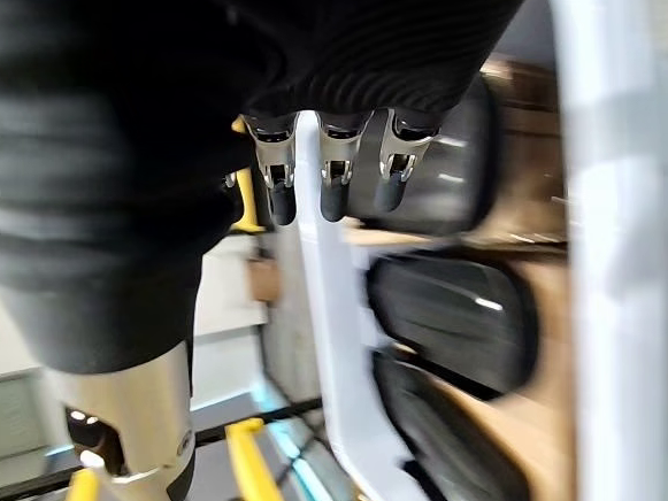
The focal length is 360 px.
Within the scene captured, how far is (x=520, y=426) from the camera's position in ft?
1.134

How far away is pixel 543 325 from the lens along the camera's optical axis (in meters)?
0.317

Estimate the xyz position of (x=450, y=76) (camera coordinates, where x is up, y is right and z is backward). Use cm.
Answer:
(3.7, 2.5, -8.2)

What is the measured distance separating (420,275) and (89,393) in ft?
1.178

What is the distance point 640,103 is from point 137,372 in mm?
228

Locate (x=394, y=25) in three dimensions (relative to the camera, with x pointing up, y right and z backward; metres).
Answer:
(0.039, 0.010, -0.066)

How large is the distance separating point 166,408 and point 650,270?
0.226 metres

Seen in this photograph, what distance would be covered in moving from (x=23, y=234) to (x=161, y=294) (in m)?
0.022

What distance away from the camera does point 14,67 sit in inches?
1.64

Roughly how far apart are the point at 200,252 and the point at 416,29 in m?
0.055

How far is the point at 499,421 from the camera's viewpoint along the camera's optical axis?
14.08 inches

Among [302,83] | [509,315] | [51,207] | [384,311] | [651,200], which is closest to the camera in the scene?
[51,207]

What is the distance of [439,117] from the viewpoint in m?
0.121

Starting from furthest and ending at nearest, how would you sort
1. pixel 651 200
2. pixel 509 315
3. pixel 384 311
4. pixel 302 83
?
1. pixel 384 311
2. pixel 509 315
3. pixel 651 200
4. pixel 302 83

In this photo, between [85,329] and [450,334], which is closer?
[85,329]

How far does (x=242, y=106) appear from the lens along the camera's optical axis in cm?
6.4

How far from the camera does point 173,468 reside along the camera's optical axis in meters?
0.084

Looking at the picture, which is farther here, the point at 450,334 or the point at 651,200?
the point at 450,334

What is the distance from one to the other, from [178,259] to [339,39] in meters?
0.047

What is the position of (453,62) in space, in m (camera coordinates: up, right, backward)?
(0.038, 0.024, -0.078)

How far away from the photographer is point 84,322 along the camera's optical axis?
2.30 inches

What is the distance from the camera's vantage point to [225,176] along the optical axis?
0.231 feet
